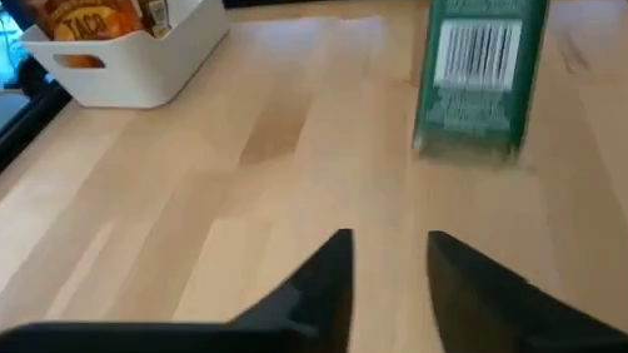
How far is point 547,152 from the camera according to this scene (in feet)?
0.955

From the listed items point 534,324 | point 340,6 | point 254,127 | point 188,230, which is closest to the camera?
point 534,324

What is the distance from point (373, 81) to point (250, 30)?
206mm

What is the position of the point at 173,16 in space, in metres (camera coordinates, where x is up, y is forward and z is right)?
(0.201, 0.521, -0.176)

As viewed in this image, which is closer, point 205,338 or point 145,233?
point 205,338

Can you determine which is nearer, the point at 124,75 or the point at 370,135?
the point at 370,135

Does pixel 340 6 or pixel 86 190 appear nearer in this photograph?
pixel 86 190

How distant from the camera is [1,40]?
307.9 centimetres

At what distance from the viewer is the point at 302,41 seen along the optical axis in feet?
1.551

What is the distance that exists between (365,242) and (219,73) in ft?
0.932

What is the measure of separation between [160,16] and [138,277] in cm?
32.0

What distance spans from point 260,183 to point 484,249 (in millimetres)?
175

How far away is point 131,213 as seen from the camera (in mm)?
333

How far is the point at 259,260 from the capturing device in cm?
27.8

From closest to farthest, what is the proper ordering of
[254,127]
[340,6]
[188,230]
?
[188,230], [254,127], [340,6]

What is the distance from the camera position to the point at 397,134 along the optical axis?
0.336 meters

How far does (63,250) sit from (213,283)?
0.134 meters

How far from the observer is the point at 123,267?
0.297m

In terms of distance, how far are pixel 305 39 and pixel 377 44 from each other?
0.290ft

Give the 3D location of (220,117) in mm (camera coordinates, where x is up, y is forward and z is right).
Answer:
(58, 402, -90)

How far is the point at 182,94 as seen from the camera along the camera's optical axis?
0.443m

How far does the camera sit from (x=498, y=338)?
0.062 meters

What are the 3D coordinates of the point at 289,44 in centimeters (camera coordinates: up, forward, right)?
(15.4, 47.6, -2.8)
